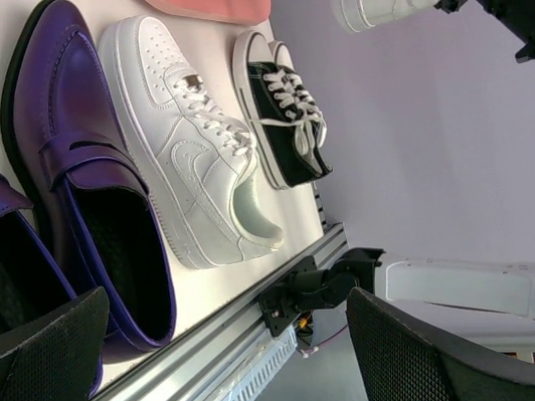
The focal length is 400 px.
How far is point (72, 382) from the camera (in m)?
0.109
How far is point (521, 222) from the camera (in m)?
0.746
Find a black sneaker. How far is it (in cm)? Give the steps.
Location: (285, 118)
Opposite edges: (253, 31), (307, 182)
Size in the image = sqrt((307 - 253)**2 + (182 - 31)**2) = 160 px
True size ~ 24.8 cm
Depth = focal length * true size / size in the image = 400 * 24.8 / 160 = 62.0 cm
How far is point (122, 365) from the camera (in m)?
0.370
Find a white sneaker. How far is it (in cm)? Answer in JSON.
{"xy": [192, 153], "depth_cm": 39.3}
